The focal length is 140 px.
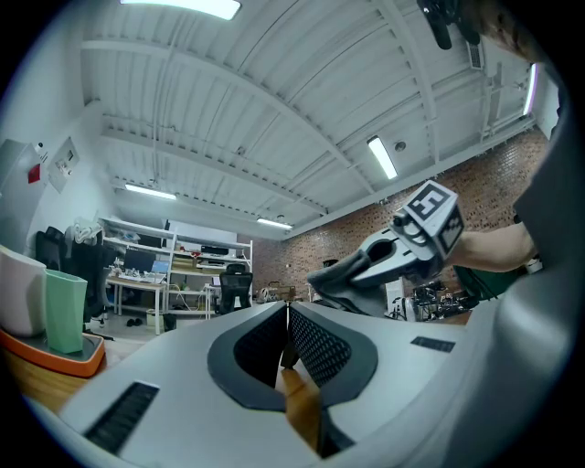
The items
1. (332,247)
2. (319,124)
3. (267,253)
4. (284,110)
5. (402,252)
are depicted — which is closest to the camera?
(402,252)

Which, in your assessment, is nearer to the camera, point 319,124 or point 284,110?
point 284,110

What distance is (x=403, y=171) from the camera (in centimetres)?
272.2

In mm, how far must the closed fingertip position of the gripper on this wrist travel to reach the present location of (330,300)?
121

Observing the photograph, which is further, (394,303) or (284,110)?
(394,303)

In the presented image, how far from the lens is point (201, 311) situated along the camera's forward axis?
2439 mm

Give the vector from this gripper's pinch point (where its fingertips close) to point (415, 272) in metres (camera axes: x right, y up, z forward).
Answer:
(0.183, -0.006, 0.060)

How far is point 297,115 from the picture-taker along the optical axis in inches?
59.21

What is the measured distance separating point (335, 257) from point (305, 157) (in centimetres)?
283.8

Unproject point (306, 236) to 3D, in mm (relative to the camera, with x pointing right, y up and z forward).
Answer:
(518, -65, 5077)

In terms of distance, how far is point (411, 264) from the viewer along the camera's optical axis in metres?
0.16

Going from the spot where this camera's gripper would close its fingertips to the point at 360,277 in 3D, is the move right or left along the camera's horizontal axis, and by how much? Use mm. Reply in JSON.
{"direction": "right", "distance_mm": 95}

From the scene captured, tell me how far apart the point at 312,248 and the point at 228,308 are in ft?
11.24

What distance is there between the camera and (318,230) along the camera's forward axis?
4.72 metres

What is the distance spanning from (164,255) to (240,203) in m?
2.40

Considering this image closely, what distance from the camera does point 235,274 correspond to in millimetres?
1962

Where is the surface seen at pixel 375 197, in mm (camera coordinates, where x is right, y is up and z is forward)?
(2249, 1002, 3373)

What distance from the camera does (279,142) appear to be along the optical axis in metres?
2.10

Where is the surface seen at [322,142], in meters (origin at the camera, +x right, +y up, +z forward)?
(0.469, 1.474, 1.932)

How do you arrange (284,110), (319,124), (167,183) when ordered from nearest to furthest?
(284,110), (319,124), (167,183)

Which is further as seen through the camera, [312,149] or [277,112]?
[312,149]

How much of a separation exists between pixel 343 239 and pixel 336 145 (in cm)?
257.3

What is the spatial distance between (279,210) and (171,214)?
346.8 cm

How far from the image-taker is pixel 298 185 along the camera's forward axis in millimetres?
3271

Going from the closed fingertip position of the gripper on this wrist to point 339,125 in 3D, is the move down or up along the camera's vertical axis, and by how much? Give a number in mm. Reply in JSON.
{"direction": "up", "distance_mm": 1796}

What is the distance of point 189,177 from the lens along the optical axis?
256.7 cm

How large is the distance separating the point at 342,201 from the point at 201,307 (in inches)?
183.55
